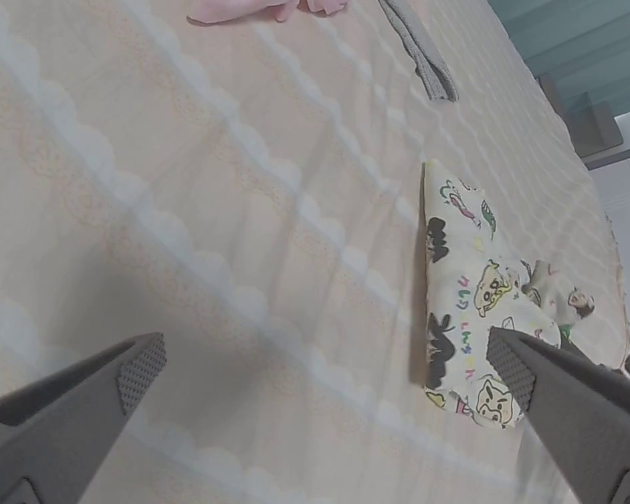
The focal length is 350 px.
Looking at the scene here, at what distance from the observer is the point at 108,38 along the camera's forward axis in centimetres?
14.3

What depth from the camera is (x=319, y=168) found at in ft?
0.78

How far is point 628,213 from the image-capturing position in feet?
3.43

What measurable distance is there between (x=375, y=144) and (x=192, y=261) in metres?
0.19

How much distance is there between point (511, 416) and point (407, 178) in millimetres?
265

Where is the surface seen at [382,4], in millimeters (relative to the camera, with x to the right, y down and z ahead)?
(84, -299, 348)

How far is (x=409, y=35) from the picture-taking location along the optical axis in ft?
1.19

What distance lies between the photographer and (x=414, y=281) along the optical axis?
0.963ft

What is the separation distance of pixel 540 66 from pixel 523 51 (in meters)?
0.12

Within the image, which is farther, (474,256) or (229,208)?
(474,256)

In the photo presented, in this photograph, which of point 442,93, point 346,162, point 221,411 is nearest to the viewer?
point 221,411

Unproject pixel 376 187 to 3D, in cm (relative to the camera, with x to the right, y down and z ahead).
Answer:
(5.0, -5.1, 27.6)

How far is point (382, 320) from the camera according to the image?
0.26 meters

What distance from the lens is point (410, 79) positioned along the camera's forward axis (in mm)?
355

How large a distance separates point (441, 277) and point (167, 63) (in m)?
0.24

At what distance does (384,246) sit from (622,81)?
1.78 metres

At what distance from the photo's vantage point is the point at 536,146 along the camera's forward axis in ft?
2.51

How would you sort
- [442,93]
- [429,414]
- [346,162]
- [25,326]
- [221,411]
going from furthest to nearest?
1. [442,93]
2. [429,414]
3. [346,162]
4. [221,411]
5. [25,326]

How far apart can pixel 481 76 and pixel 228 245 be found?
2.063 feet

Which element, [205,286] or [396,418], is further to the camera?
[396,418]

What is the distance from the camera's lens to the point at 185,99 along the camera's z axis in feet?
0.57

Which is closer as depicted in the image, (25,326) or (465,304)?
(25,326)

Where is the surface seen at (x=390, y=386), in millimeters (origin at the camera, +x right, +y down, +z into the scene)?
(54, 101, 255)
